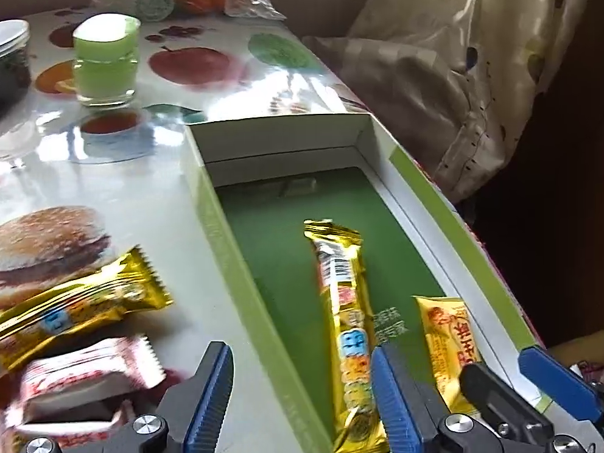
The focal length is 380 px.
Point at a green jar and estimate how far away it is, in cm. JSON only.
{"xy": [106, 39], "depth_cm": 21.0}
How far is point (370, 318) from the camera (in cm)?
18.6
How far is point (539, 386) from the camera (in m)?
0.162
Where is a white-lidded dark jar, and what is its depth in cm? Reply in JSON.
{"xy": [8, 72], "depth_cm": 21.1}
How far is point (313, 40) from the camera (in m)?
0.596
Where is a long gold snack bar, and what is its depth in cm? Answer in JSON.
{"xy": [360, 443], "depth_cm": 15.5}
